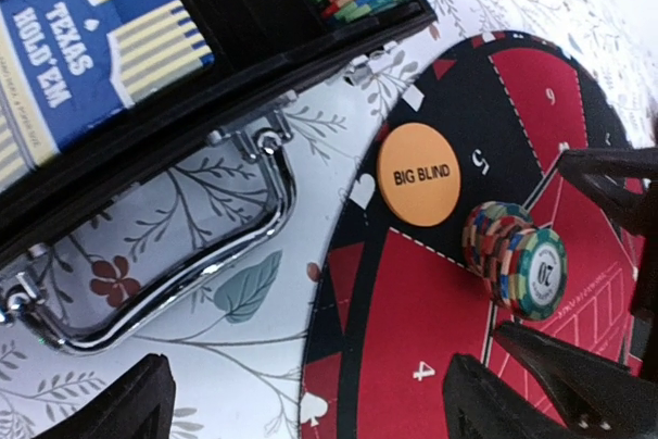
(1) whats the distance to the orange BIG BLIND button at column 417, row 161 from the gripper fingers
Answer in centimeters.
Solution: about 10.9 cm
